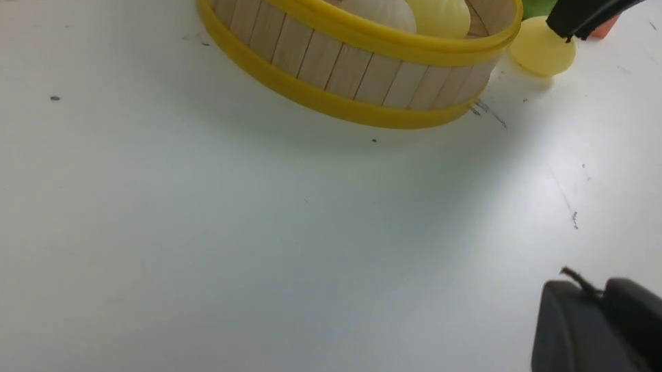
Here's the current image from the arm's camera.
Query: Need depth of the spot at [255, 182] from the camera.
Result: The depth is 32.4 cm.
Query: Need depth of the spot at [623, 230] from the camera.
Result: The depth is 40.3 cm.
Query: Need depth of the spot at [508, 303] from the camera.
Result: The depth is 32.3 cm.
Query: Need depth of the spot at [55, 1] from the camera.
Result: The depth is 36.8 cm.
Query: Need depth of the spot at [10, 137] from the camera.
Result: The depth is 29.3 cm.
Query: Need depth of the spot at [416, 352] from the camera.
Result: The depth is 28.4 cm.
